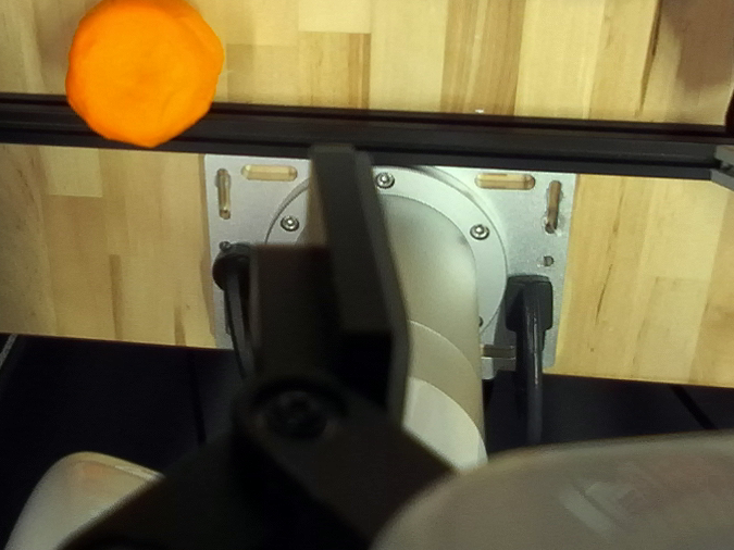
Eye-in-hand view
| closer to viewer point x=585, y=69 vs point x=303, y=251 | Point x=303, y=251 |
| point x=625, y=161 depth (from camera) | 56.5 centimetres |
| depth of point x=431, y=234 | 54.8 centimetres |
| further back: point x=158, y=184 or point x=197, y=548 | Point x=158, y=184 |
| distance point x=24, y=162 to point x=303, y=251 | 50.3 centimetres |
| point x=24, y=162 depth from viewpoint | 60.1 centimetres |
